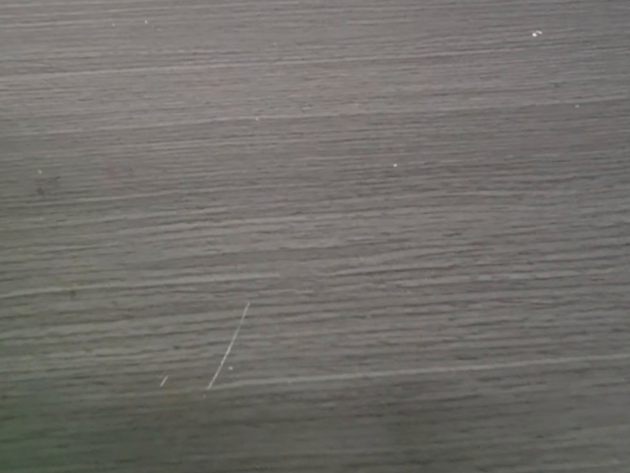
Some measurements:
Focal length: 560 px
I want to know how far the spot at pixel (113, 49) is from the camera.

Around 23.2 centimeters

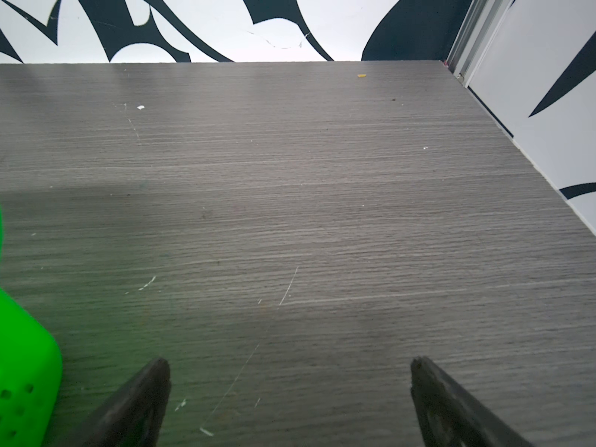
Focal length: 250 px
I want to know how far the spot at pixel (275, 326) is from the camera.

Around 15.0 centimeters

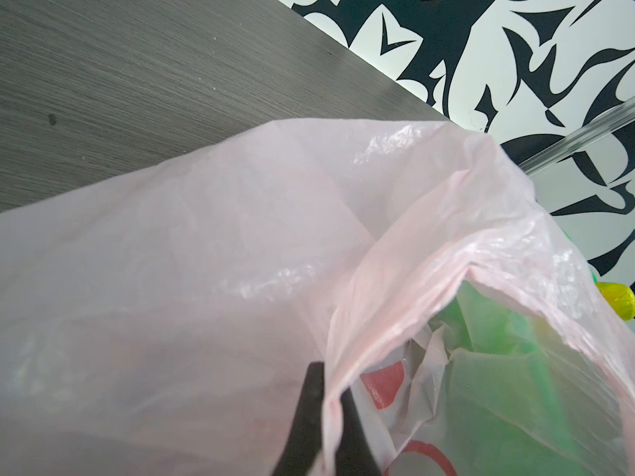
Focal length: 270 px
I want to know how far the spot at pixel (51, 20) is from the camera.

Around 20.6 centimeters

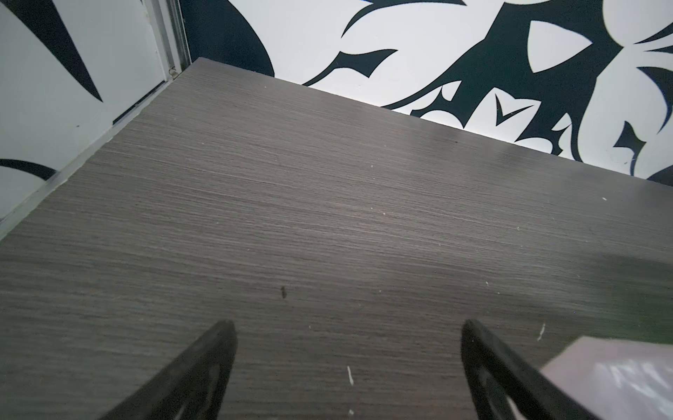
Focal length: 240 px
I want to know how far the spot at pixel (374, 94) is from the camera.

Around 44.3 centimeters

